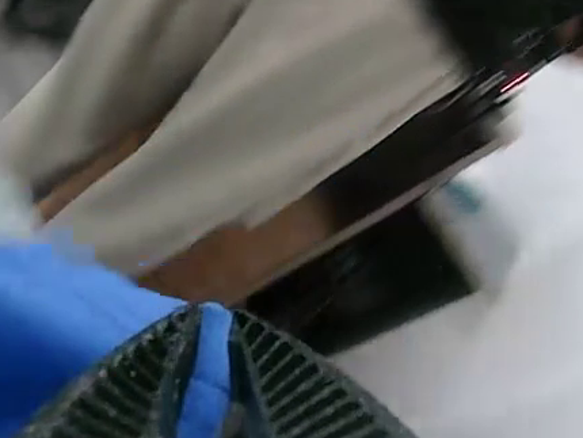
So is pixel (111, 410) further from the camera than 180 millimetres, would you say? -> no
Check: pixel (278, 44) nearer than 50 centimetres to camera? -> no
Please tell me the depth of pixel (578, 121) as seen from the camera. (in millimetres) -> around 1384 millimetres
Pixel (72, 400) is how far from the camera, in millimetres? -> around 94 millimetres
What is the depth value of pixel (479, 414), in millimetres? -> around 1315 millimetres
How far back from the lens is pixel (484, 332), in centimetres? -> around 136.1 centimetres
